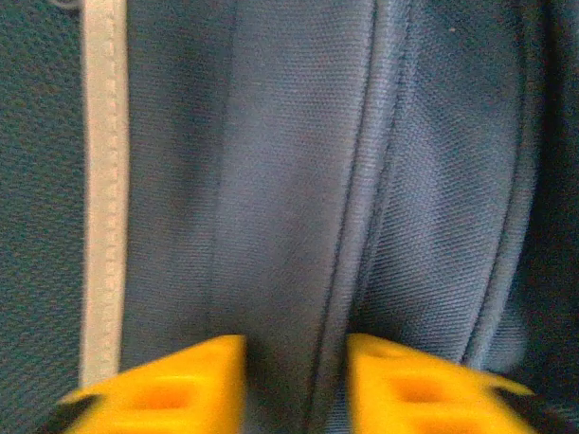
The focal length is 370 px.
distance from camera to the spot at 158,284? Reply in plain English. It's 95 mm away.
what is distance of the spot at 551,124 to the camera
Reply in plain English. Somewhere near 82 mm.
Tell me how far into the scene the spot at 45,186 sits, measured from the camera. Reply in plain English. 96 mm, roughly.
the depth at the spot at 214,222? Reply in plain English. It's roughly 92 mm from the lens.
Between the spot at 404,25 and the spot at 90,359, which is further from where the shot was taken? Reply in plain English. It would be the spot at 90,359.
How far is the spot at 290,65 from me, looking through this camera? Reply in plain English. Estimated at 76 mm.
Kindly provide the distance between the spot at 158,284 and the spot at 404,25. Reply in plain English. It comes to 82 mm.
